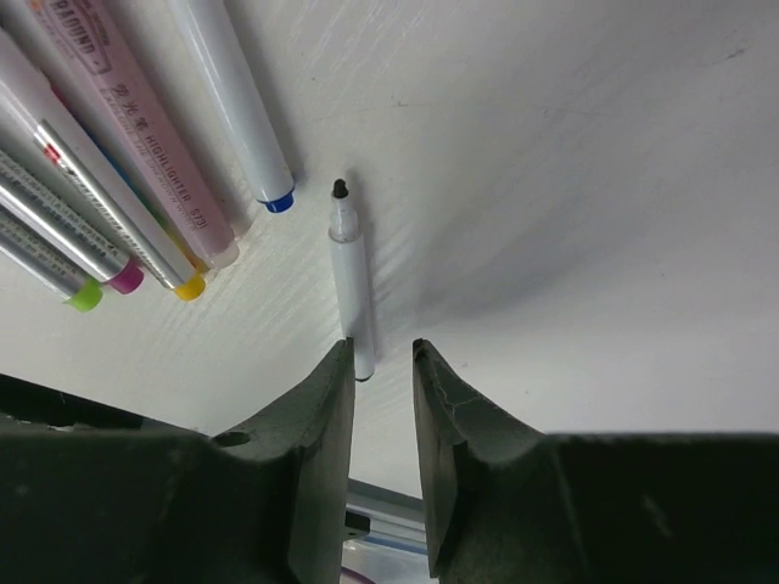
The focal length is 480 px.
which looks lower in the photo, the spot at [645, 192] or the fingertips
The fingertips are lower in the photo.
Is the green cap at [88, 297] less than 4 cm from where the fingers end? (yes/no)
no
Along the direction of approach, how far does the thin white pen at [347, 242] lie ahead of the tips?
Estimated 0.6 cm.
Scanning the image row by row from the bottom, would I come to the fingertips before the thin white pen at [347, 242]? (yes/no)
Yes.
